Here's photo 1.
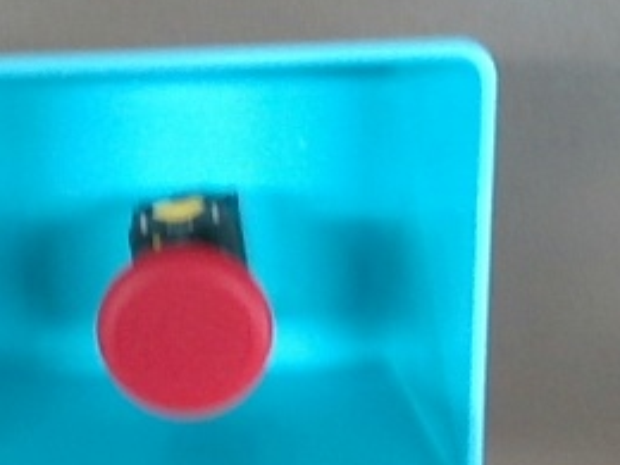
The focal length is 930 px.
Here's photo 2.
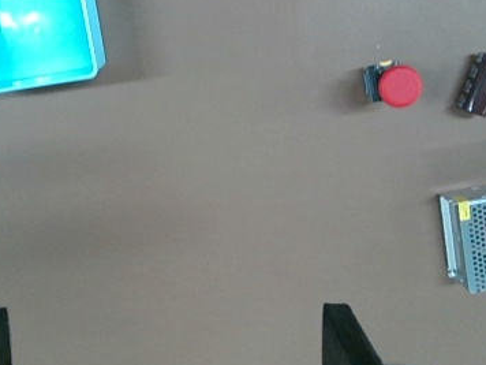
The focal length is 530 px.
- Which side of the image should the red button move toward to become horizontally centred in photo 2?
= left
